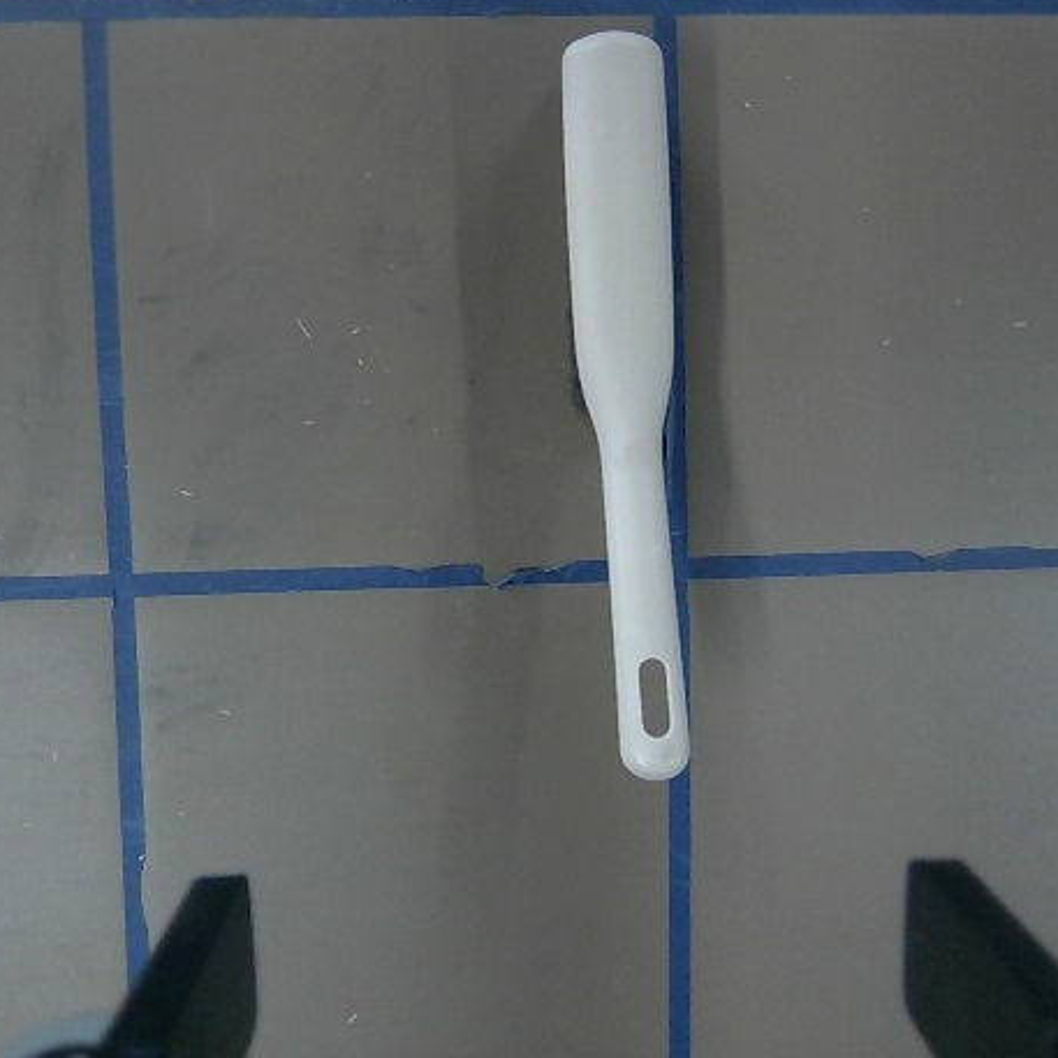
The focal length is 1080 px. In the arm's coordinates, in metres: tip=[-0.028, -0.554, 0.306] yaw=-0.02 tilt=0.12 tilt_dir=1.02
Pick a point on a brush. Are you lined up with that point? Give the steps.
Brush: pixel (628, 459)
Spot straight below the gripper: (481, 643)
Gap right in the image: about 0.054 m
Gap up in the image: about 0.075 m
Image right, in the arm's axes = (cos(yaw), sin(yaw)) = (cos(-0.02), sin(-0.02)) = (1.000, -0.020)
Image up, in the arm's axes = (-sin(yaw), cos(yaw)) = (0.020, 1.000)
Move = gap right * image right + gap up * image up = 0.054 * (1.000, -0.020) + 0.075 * (0.020, 1.000) = (0.056, 0.074) m
New position = tip + move = (-0.028, -0.554) + (0.056, 0.074) = (0.028, -0.480) m
Length of the move = sqrt(0.056^2 + 0.074^2) = 0.093 m
Lined up (within 0.02 m)? 0.093 >= 0.02, so no
